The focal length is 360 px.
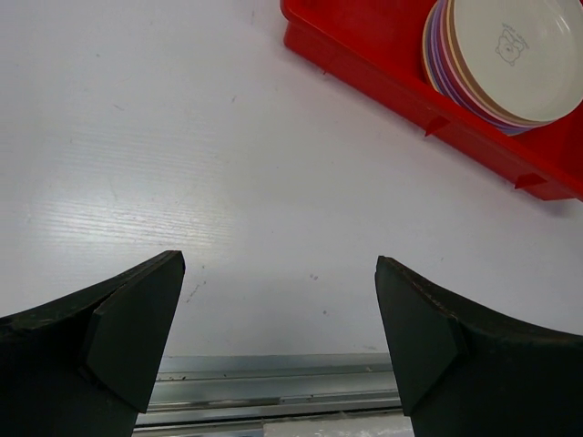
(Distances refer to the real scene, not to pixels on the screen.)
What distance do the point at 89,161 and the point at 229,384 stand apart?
26.2 centimetres

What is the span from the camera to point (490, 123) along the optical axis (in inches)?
15.96

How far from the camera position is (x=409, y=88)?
35.8 centimetres

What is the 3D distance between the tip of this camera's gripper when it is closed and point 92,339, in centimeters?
7.8

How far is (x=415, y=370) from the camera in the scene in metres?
0.100

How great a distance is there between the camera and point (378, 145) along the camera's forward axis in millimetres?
424

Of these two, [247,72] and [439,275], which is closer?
[247,72]

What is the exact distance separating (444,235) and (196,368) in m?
0.320

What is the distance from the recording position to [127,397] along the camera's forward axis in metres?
0.102

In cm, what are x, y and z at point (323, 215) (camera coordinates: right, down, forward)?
(3.6, -0.7, 39.9)

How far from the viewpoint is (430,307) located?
9.0 centimetres

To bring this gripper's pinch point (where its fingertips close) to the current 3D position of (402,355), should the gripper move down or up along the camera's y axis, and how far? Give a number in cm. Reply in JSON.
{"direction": "down", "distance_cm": 2.6}

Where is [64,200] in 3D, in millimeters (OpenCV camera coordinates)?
(-216, -20, 337)

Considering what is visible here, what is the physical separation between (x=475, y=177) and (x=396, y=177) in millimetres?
114

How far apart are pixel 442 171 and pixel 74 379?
1.460ft

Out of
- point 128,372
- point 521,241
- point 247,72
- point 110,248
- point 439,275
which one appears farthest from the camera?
point 521,241

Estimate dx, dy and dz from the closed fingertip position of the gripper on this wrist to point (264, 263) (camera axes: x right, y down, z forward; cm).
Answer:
(-2.2, 2.7, 22.9)

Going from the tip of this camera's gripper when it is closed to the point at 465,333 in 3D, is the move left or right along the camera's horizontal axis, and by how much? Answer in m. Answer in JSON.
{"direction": "right", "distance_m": 0.042}

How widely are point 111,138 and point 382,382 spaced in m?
0.389

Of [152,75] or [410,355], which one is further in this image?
[152,75]

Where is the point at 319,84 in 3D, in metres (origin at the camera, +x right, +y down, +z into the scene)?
(0.032, -0.159, 0.413)

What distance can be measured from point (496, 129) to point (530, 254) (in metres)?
0.193

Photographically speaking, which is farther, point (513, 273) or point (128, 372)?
point (513, 273)

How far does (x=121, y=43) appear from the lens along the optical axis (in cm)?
36.3

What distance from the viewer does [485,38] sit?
15.57 inches

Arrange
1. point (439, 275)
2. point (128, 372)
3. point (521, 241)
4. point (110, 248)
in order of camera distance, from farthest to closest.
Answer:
point (521, 241) > point (439, 275) > point (110, 248) > point (128, 372)

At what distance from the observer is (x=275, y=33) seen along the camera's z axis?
0.406m
